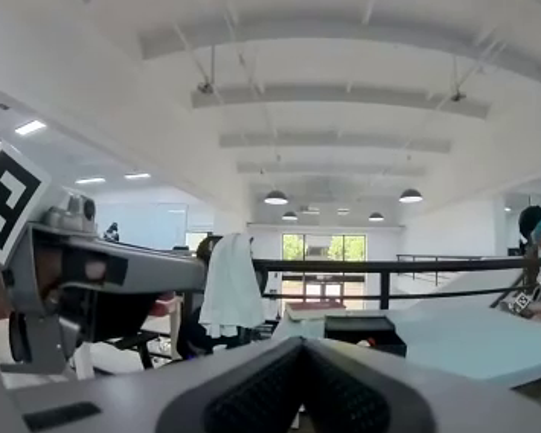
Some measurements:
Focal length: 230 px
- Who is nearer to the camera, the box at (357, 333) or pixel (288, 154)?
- The box at (357, 333)
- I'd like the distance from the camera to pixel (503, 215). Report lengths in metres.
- Approx. 3.45 m
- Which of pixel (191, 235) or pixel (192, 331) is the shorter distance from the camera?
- Pixel (192, 331)
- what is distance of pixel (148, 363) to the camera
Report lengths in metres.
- Approx. 1.03 m
